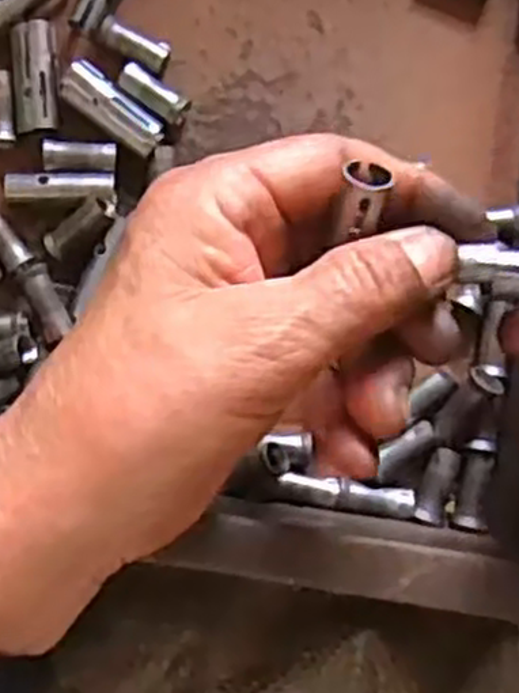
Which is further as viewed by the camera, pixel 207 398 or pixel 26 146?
pixel 26 146

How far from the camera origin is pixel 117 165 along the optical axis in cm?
32.2

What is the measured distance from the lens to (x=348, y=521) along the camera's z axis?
0.325 metres

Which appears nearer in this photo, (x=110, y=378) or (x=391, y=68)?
(x=110, y=378)

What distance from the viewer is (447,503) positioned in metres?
0.331

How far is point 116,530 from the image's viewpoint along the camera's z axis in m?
0.224

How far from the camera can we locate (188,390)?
0.684ft

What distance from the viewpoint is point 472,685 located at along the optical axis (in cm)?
33.1

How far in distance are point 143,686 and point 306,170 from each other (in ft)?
0.612

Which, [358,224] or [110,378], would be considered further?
[358,224]

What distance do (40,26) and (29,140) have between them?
0.128ft

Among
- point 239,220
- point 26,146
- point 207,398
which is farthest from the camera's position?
point 26,146

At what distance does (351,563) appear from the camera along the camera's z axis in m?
0.282

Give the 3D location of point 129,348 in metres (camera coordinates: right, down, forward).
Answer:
(-0.028, 0.000, 0.212)

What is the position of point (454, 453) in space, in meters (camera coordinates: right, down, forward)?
(0.062, 0.034, 0.329)

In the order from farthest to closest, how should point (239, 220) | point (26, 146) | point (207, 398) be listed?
1. point (26, 146)
2. point (239, 220)
3. point (207, 398)

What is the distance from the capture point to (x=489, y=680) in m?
0.331

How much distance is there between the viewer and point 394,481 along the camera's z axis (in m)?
0.330

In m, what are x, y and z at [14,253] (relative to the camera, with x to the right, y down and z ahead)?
(-0.081, -0.031, 0.318)

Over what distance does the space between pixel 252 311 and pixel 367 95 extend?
149 millimetres

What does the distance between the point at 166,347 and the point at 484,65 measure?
0.186 m

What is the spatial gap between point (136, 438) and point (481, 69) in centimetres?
20.2

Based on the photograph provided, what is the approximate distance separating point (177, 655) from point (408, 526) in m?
0.088
